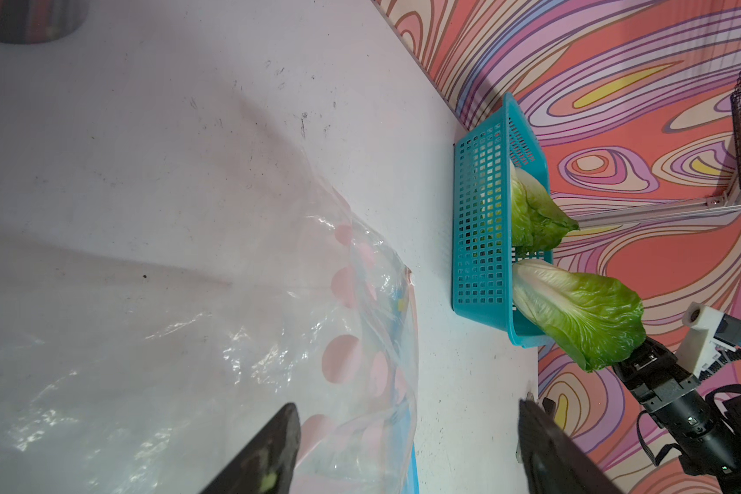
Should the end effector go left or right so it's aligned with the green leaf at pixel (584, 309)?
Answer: Right
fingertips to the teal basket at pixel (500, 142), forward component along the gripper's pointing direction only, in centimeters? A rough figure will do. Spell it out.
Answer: Thirty-nine centimetres
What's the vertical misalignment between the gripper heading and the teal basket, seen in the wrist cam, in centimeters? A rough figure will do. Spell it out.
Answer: Up three centimetres
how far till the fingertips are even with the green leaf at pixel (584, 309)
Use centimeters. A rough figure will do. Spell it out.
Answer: Twenty-six centimetres
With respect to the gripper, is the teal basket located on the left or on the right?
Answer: Right
